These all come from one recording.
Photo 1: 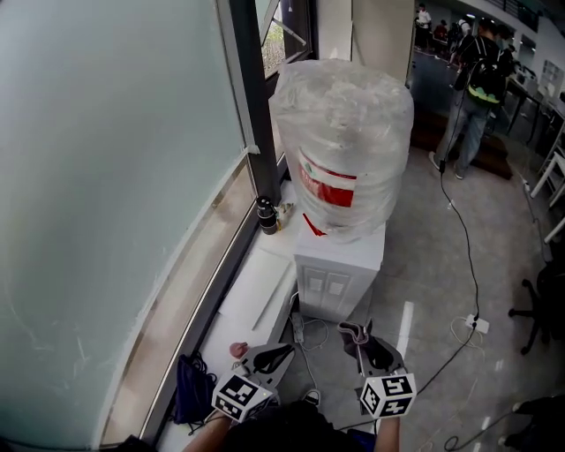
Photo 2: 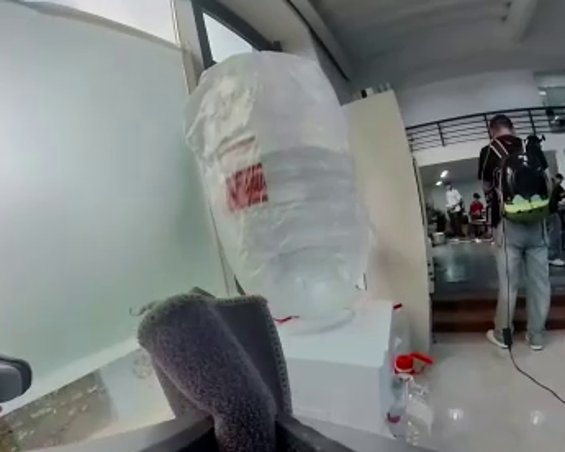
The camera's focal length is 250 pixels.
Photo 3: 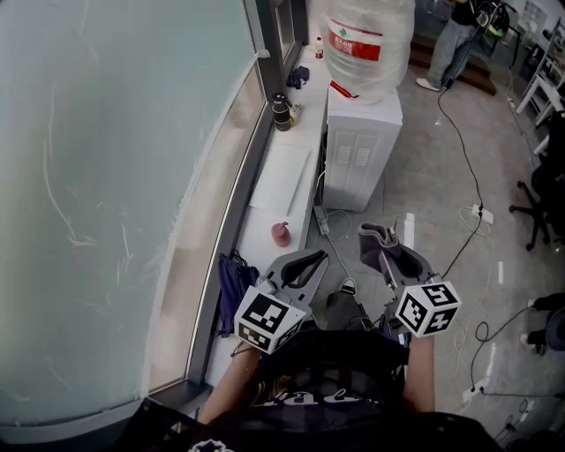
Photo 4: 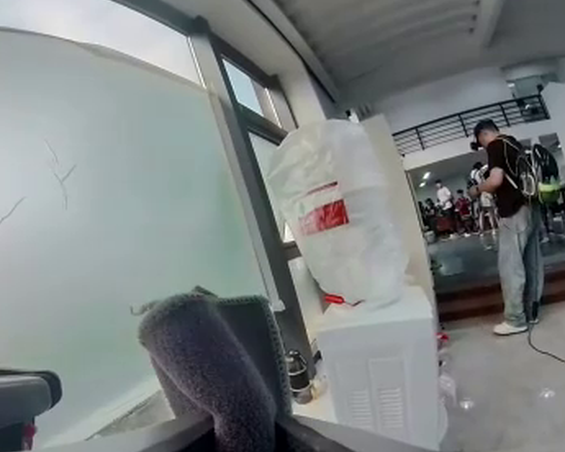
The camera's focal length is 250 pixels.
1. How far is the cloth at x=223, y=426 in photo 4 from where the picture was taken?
Roughly 6.9 centimeters
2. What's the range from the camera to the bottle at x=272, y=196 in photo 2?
Roughly 36.7 centimeters
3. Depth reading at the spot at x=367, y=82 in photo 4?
Roughly 314.0 centimeters
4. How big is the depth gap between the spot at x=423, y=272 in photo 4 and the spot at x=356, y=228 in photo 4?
Roughly 124.8 centimeters
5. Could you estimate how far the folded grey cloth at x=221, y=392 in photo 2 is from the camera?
Roughly 7.5 centimeters
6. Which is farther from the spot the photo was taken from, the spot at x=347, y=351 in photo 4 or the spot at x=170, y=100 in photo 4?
The spot at x=170, y=100 in photo 4
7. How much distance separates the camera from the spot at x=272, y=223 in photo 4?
Roughly 124.8 centimeters
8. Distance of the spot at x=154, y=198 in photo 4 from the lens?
Roughly 81.7 centimeters
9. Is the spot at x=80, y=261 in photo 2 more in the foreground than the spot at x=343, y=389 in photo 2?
Nope
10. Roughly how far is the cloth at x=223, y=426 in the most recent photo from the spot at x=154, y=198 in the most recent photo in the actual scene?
Roughly 87.6 centimeters
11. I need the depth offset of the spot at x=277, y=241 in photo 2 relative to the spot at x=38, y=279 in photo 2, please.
Roughly -8.2 centimeters
